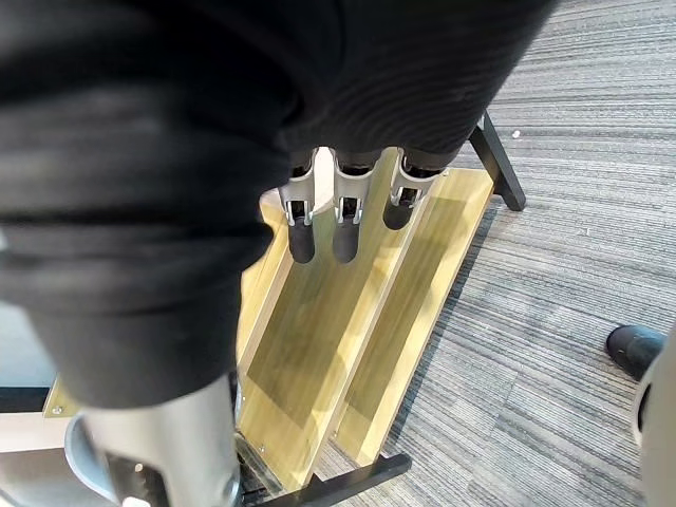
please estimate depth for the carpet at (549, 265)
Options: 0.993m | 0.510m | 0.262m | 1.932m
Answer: 0.510m
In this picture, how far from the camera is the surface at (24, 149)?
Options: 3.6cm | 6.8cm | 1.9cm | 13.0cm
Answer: 3.6cm
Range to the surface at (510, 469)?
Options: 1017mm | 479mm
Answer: 479mm
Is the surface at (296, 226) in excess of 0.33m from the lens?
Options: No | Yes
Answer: No
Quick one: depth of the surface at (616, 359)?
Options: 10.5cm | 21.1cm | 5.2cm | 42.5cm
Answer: 42.5cm
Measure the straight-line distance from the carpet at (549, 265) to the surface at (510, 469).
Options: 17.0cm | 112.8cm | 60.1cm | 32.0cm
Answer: 32.0cm
